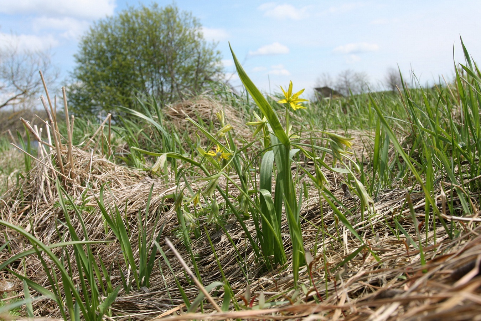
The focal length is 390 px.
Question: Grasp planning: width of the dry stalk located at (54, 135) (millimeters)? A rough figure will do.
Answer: 7

